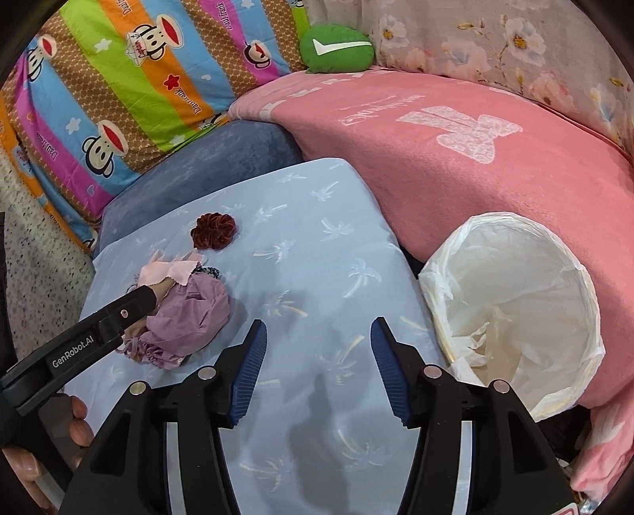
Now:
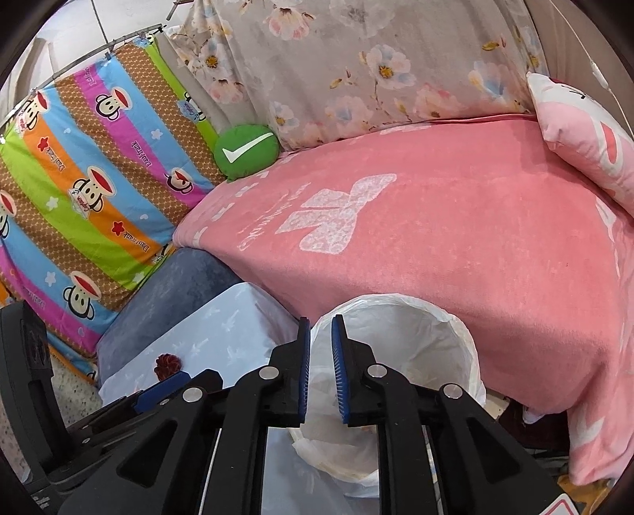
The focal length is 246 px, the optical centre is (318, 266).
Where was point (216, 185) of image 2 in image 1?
[293, 71]
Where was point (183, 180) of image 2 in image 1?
[262, 54]
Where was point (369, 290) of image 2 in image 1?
[517, 210]
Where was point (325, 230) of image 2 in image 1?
[463, 139]
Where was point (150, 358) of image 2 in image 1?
[180, 220]
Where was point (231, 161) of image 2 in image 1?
[319, 53]
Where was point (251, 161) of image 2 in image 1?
[341, 60]
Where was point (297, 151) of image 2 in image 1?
[392, 69]
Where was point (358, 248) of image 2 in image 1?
[504, 168]
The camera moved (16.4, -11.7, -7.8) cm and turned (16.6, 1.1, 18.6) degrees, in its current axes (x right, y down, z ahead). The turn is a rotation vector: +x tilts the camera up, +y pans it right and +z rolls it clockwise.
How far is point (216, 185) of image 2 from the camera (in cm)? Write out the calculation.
In image 1: (293, 71)
Lens distortion: too large to triangulate
Estimated depth ~ 119.4 cm
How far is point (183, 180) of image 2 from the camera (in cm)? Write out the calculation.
In image 1: (262, 54)
Lens distortion: too large to triangulate
Estimated depth ~ 102.5 cm
